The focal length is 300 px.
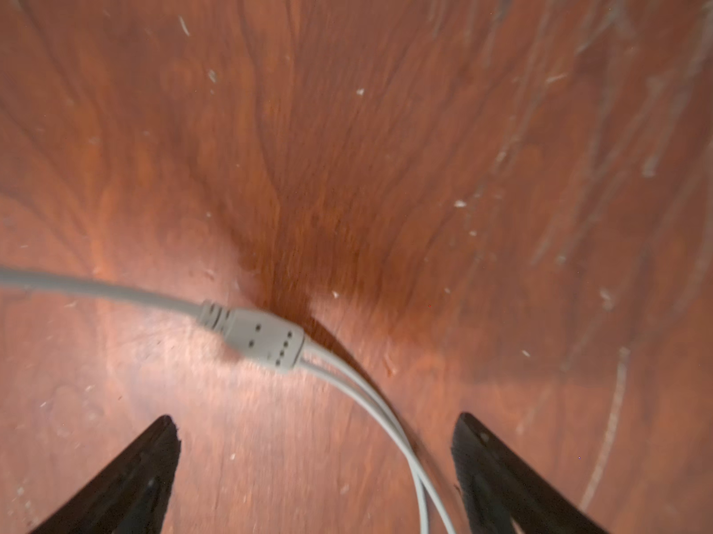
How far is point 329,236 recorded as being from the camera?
0.10 m

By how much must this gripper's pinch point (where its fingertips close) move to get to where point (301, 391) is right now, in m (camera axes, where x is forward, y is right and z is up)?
(0.020, -0.007, 0.004)

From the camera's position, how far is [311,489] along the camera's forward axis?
130 millimetres

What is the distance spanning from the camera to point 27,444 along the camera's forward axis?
11.7 centimetres

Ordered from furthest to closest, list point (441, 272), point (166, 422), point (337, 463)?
point (337, 463)
point (441, 272)
point (166, 422)

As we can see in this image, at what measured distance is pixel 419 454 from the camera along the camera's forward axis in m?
0.13

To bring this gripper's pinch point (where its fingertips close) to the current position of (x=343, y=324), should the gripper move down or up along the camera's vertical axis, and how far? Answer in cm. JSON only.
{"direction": "up", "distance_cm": 3.0}

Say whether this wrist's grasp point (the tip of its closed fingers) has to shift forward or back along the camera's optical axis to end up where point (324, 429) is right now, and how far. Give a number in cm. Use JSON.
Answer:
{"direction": "forward", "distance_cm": 2.6}

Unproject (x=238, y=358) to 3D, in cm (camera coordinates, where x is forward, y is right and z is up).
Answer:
(10.9, -4.5, -3.2)

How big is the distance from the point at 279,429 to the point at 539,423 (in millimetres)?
98

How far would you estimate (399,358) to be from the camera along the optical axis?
0.369 feet

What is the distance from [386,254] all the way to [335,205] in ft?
0.07

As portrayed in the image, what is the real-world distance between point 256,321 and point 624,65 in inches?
4.82

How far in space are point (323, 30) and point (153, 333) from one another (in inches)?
4.35

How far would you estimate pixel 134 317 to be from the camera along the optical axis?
0.10 metres

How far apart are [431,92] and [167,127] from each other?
0.258 feet

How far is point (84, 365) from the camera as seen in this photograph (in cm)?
10.6

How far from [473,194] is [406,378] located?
6.4 cm

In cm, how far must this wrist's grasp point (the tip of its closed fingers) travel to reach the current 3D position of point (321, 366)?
2.2

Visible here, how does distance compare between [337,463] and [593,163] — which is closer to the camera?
[593,163]

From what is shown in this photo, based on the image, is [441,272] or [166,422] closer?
[166,422]

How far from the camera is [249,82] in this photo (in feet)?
0.27

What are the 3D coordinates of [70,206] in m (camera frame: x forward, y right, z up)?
(0.089, -0.097, 0.019)

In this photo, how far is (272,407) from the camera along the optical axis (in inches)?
4.58

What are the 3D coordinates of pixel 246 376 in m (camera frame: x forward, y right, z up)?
(0.111, -0.043, -0.039)

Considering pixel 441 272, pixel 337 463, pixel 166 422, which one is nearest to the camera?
pixel 166 422

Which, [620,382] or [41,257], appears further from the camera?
[620,382]
